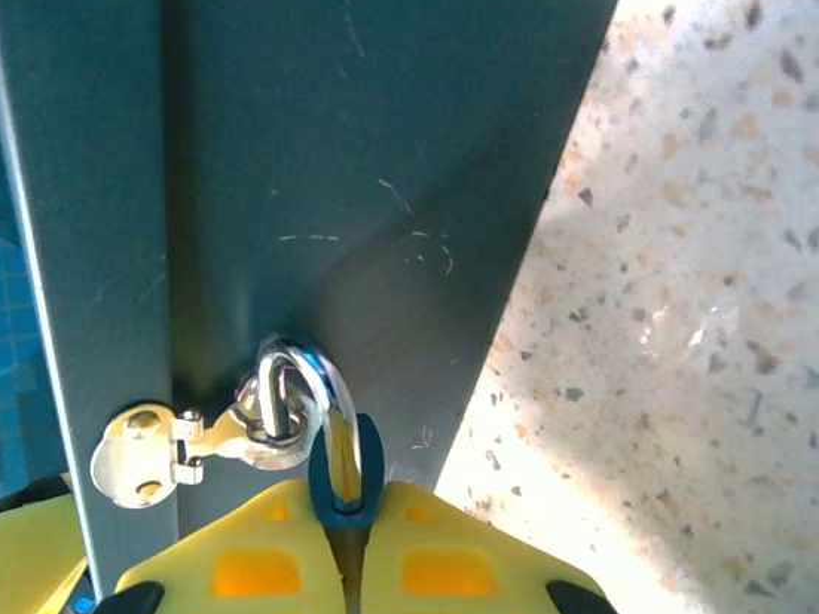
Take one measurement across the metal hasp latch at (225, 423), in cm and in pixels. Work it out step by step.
Actual size ≈ 3.3 cm
Edge pixels: (111, 421), (357, 427)
Size in pixels = sqrt((357 - 111)^2 + (427 - 421)^2) = 246 px
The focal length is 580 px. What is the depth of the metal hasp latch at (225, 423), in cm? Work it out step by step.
Depth = focal length * actual size / size in pixels = 580 * 3.3 / 246 = 7.8 cm
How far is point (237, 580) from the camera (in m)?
0.071
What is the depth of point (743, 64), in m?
0.063
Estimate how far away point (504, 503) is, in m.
0.113
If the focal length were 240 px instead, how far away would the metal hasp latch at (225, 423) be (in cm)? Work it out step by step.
Depth = focal length * actual size / size in pixels = 240 * 3.3 / 246 = 3.2 cm
